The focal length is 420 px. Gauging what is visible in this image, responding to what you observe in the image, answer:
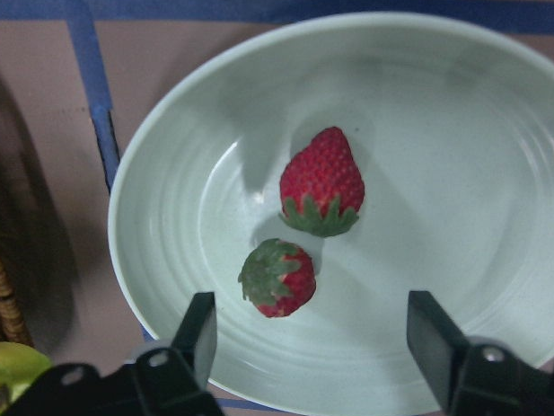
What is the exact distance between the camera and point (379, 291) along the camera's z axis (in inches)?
7.66

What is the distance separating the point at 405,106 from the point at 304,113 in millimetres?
34

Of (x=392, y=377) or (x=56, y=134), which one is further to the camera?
(x=392, y=377)

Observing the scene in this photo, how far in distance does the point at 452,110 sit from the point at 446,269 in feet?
0.248

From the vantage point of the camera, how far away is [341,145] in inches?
5.69

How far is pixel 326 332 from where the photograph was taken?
21.3cm

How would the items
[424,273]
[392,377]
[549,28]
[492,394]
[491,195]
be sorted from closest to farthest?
1. [492,394]
2. [549,28]
3. [491,195]
4. [424,273]
5. [392,377]

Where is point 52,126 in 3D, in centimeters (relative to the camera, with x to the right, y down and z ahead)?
(-8.8, -3.2, 16.6)

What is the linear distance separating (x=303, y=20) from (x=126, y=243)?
107 mm

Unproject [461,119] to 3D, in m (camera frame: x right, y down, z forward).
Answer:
(0.062, -0.030, 0.140)

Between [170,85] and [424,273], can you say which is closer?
[170,85]

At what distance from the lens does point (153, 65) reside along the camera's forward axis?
5.80 inches

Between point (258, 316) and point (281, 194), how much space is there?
0.284ft

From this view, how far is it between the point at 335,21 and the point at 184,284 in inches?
5.18

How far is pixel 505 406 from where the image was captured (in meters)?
0.080

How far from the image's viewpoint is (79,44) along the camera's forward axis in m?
0.146

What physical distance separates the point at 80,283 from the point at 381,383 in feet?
0.540

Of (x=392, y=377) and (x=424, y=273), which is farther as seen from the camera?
(x=392, y=377)

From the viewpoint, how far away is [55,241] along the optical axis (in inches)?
7.96

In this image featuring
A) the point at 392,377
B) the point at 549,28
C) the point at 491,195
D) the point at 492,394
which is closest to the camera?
the point at 492,394

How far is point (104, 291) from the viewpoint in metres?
0.221

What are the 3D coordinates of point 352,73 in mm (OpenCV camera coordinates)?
(24, -42, 132)

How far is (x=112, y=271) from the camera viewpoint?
0.212m
